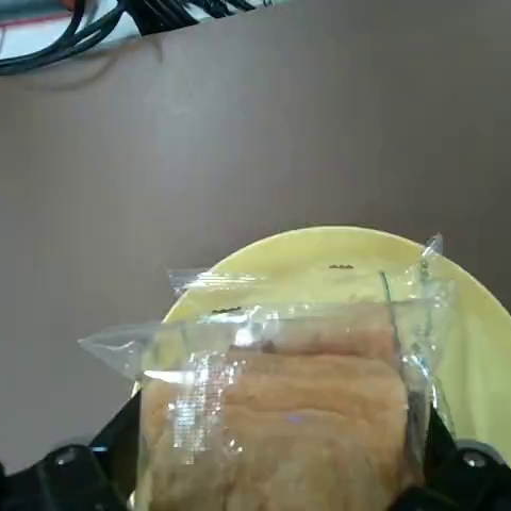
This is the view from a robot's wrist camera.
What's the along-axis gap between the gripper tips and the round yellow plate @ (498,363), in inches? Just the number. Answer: 1.1
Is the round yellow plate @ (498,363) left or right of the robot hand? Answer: right
